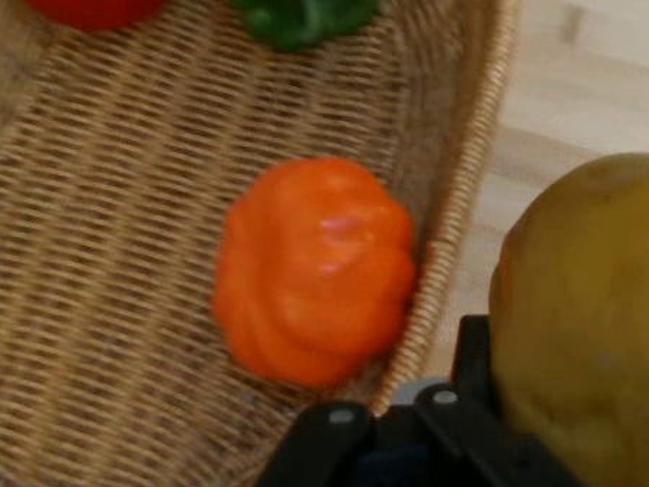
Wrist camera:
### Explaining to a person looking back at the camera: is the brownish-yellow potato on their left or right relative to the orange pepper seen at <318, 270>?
left

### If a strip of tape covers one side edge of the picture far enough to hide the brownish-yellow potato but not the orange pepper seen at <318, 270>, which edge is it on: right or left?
right

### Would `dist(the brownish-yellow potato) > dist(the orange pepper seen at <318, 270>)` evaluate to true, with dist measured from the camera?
no

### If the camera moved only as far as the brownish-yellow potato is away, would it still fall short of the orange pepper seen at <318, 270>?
yes

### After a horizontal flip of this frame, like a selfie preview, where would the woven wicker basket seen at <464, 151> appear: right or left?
left

